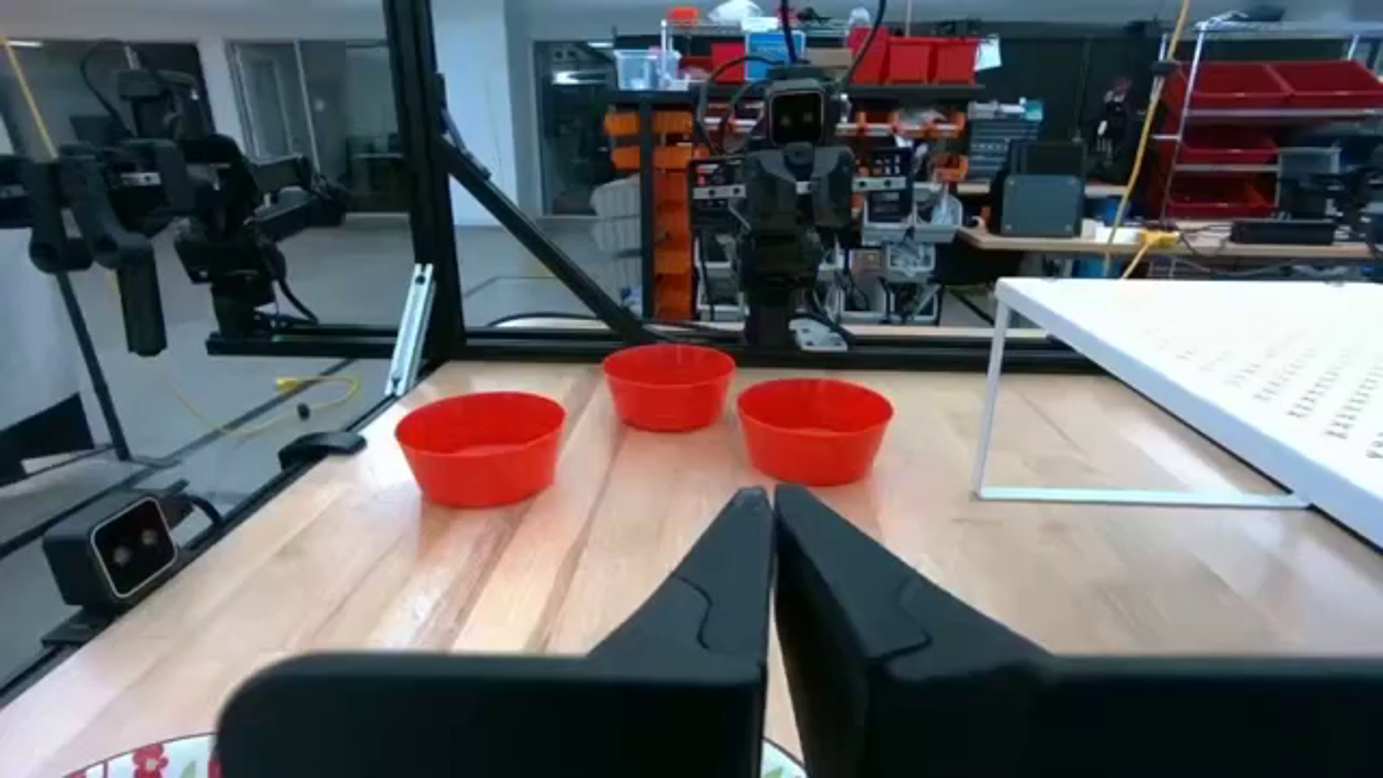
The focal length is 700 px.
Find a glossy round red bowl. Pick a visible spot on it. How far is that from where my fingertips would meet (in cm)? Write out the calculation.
Where the fingertips would meet: at (760, 510), depth ~ 10.9 cm
Glossy round red bowl: at (670, 364), depth ~ 67.7 cm
Ahead = object depth - fingertip depth = 67.7 - 10.9 = 56.8 cm
Right of the fingertips ~ -3.2 cm
Down from the fingertips ~ -4.5 cm
Total distance = sqrt(ahead**2 + right**2 + down**2) = sqrt(56.8**2 + (-3.2)**2 + (-4.5)**2) = 57.1 cm
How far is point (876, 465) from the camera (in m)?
0.572
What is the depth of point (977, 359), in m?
0.777
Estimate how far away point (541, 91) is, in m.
4.103
